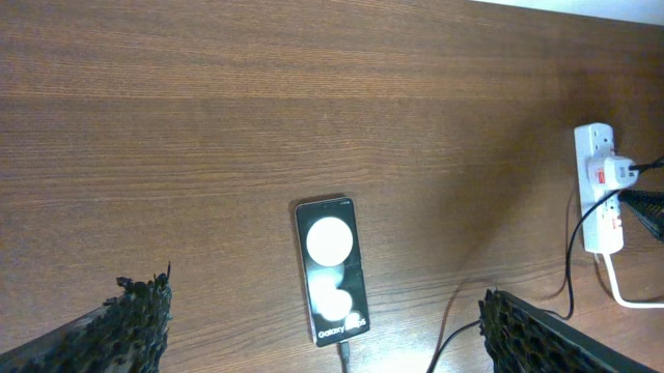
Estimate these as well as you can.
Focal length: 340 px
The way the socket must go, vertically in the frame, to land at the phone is down.
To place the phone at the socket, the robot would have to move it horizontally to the right in the image.
